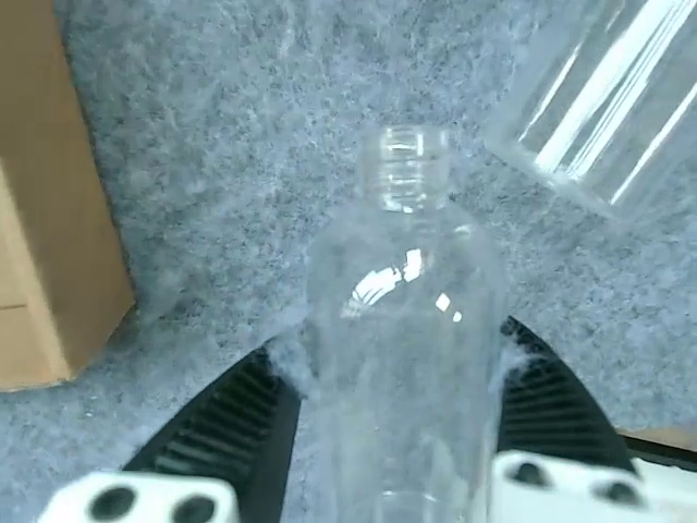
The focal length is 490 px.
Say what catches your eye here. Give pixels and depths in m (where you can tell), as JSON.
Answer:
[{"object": "box wall", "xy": [54, 218], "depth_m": 0.121}, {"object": "clear open-necked bottle", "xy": [403, 316]}]

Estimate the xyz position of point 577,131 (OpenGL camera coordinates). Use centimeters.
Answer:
(6.4, 3.6, -13.8)

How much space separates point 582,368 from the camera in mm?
170

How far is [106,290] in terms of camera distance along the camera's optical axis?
142 millimetres

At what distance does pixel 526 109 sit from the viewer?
13.6 centimetres

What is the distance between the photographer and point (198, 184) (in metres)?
0.15

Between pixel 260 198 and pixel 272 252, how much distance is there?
1.8 centimetres

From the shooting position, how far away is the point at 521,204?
0.15m

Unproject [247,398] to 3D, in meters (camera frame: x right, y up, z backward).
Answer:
(-0.021, -0.029, -0.102)

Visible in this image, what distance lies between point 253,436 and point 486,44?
11.1 cm

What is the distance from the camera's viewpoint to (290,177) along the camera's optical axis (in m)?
0.15

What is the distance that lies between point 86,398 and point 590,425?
17.4cm

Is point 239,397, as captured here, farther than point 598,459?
Yes

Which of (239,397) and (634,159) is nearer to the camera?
(239,397)

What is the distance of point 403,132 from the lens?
0.458 feet

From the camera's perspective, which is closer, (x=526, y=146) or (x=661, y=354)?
(x=526, y=146)

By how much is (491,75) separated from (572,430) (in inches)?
3.63

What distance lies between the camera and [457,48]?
0.428 feet
